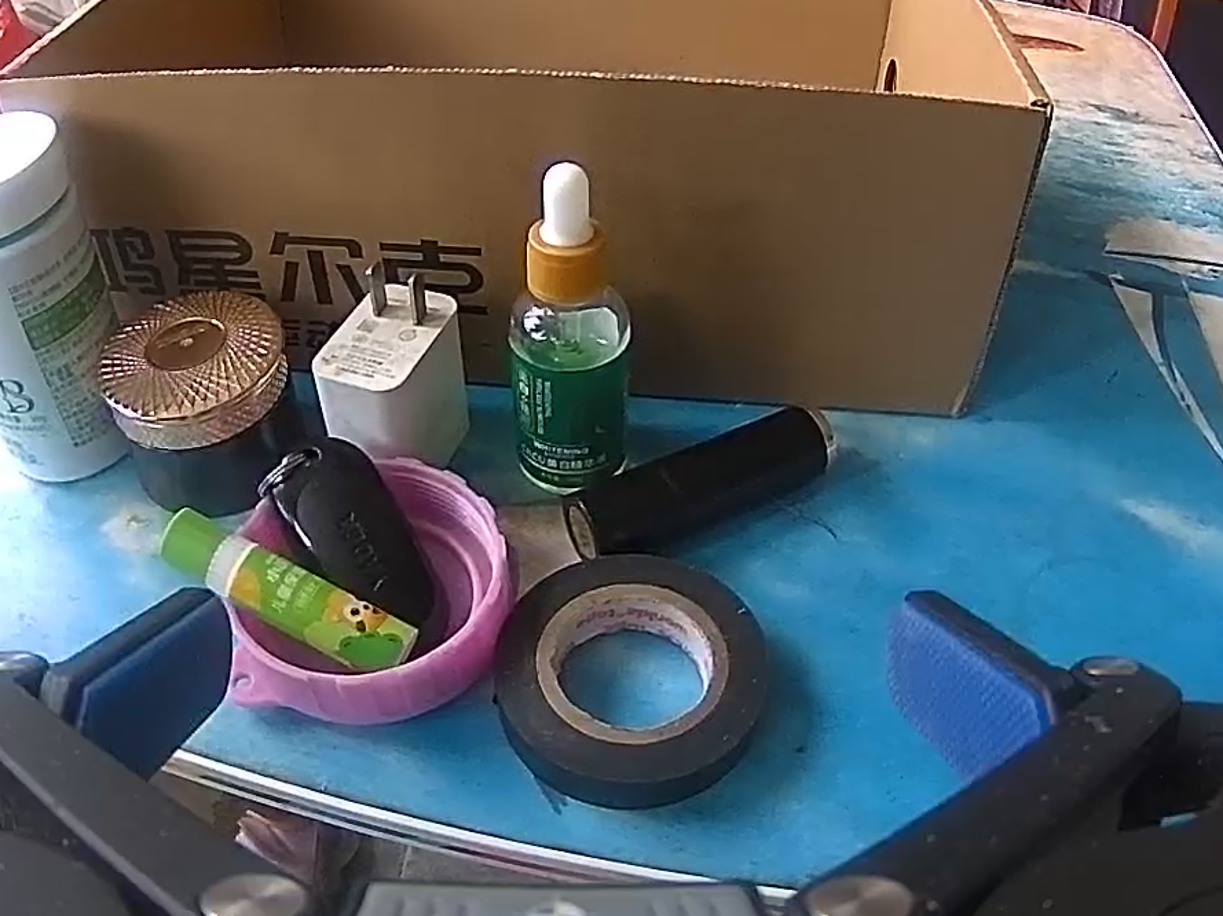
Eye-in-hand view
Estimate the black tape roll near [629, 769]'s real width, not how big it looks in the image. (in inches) 2.6 inches
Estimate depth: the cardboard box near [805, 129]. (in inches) 10.4 inches
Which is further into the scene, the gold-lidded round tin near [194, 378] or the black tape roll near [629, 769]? the gold-lidded round tin
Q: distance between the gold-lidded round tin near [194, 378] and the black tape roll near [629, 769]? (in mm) 161 millimetres
